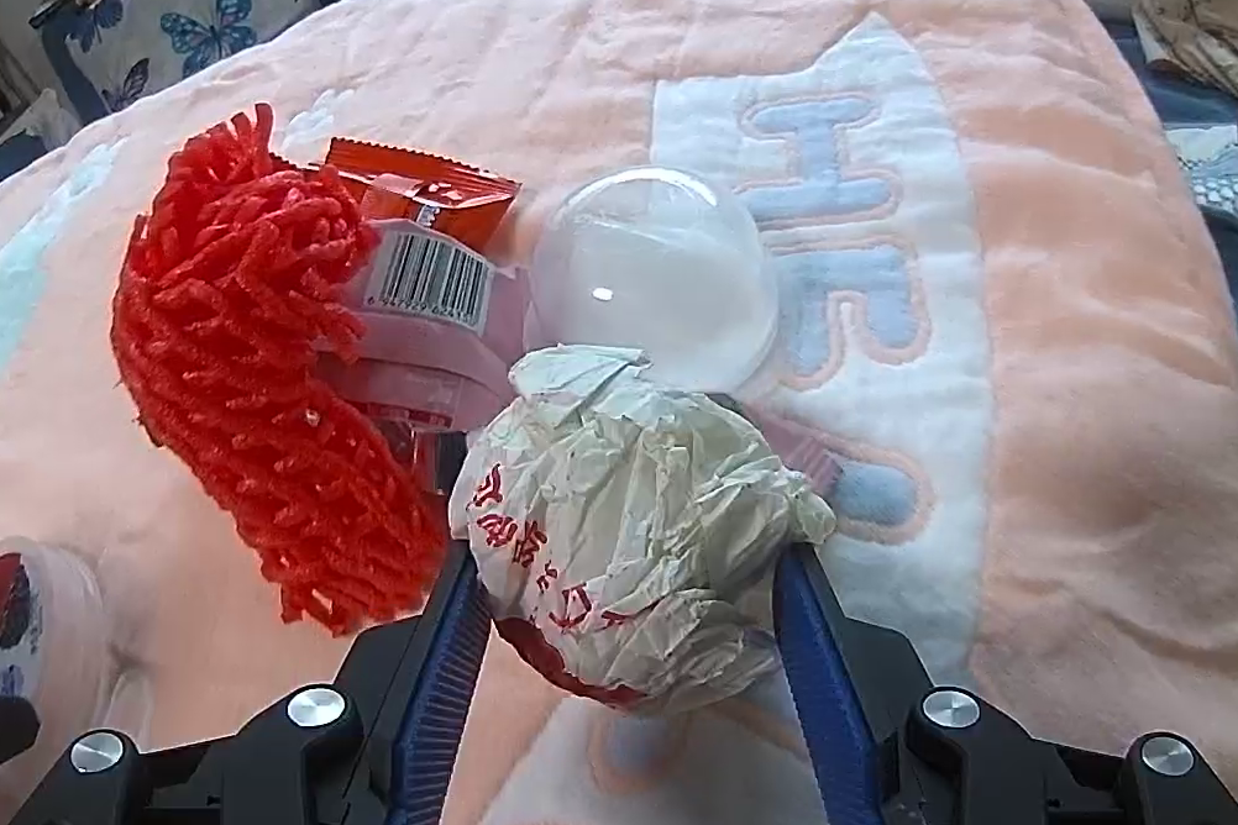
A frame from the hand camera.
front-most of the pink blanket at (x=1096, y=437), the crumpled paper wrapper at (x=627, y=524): the crumpled paper wrapper
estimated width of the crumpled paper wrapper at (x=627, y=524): 0.054 m
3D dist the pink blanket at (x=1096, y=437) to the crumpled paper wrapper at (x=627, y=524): 0.103 m
